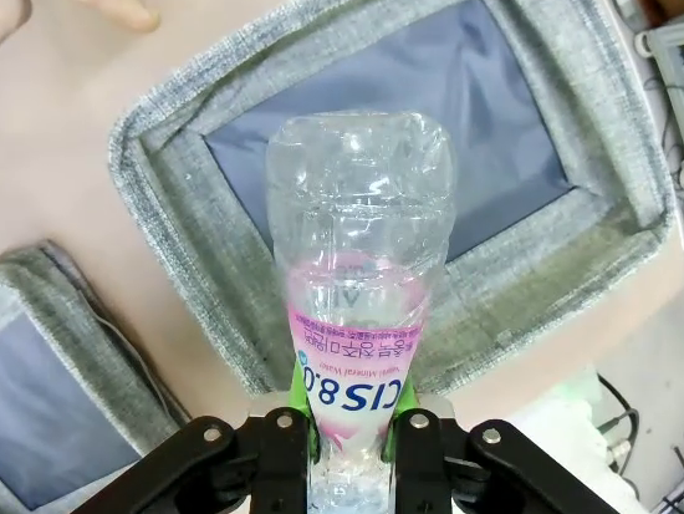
Q: I want to know how far the point at (660, 20) is from the bottle seen at (348, 249). Report lengths in cm. Reply in plain English.
A: The vector from the point at (660, 20) to the bottle seen at (348, 249) has a length of 168.3cm.
Q: Depth-wise, the point at (289, 26) or the bottle seen at (348, 249): which comes first? Reply in plain English.
A: When the point at (289, 26) and the bottle seen at (348, 249) are compared by distance to the camera, the closer is the bottle seen at (348, 249).
Q: Camera distance of the point at (660, 20) (cm)? Reply in plain English.
A: From the viewpoint of this photo, the point at (660, 20) is 110.7cm away.
Q: The point at (491, 228) is less than 20cm from camera, true? Yes or no?
A: no
